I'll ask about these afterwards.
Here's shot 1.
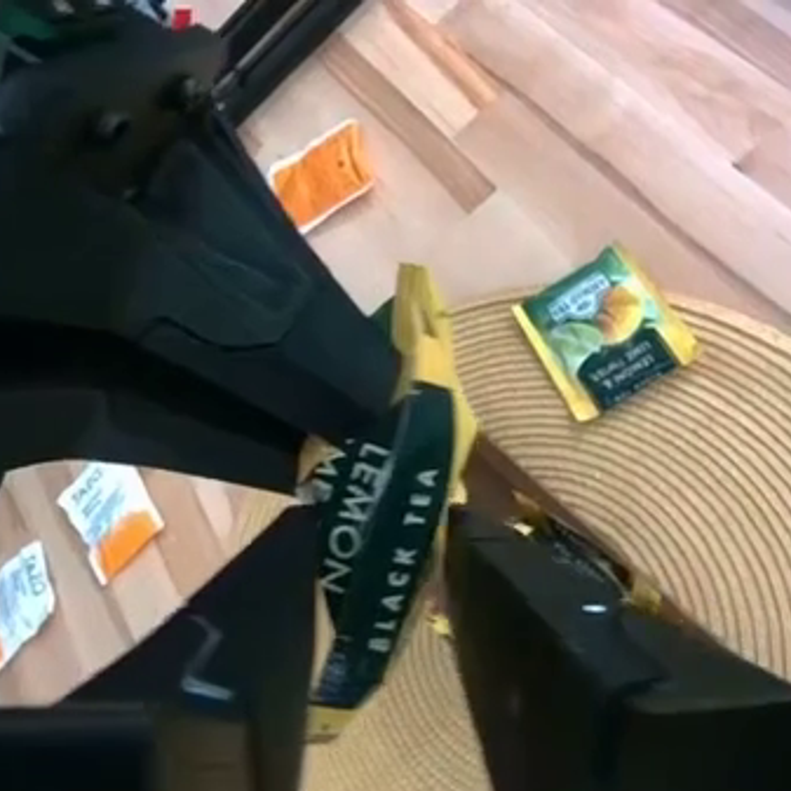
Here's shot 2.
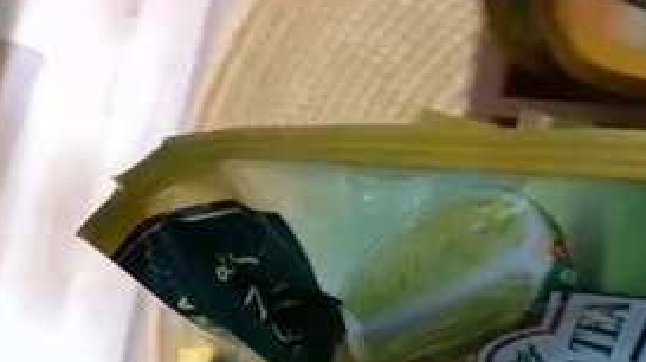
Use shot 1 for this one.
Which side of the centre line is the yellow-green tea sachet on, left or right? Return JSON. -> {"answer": "right"}
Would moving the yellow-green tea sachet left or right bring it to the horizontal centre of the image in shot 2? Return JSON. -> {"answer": "left"}
